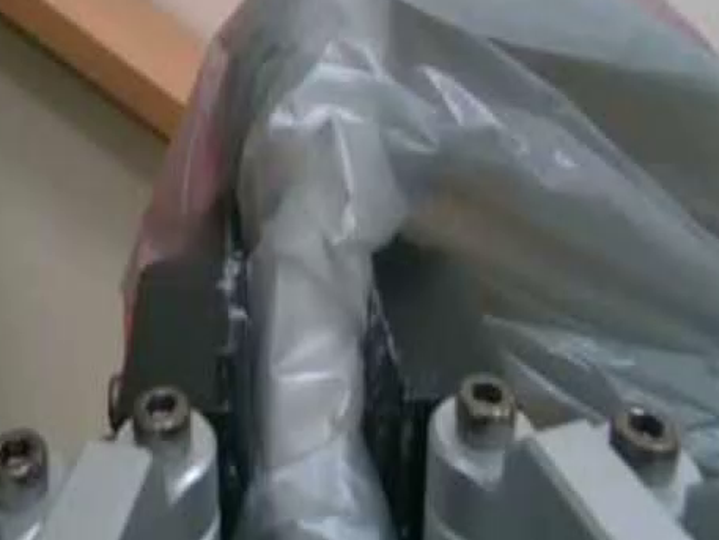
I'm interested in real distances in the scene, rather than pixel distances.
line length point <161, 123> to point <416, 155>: 0.202 m
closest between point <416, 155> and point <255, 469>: point <255, 469>
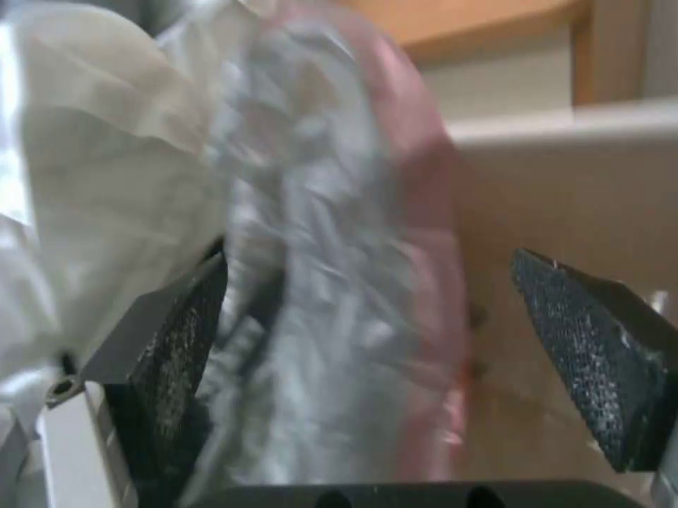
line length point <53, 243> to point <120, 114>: 0.106 m
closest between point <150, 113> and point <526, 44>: point <526, 44>
